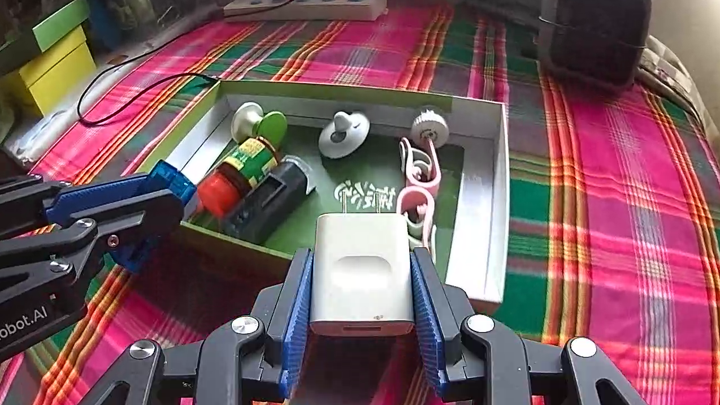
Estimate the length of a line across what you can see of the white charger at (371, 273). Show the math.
True size ≈ 3.0 cm
Edge pixels: (314, 275), (409, 273)
Size in the image = √((409 − 314)² + (275 − 273)²) = 95 px
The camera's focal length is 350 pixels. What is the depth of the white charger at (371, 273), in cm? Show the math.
Depth = focal length × true size ÷ size in the image = 350 × 3.0 ÷ 95 = 11.1 cm
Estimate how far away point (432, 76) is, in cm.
32.8
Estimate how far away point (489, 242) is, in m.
0.194
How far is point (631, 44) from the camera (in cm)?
24.7
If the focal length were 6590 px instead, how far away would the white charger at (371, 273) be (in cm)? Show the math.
Depth = focal length × true size ÷ size in the image = 6590 × 3.0 ÷ 95 = 208.1 cm
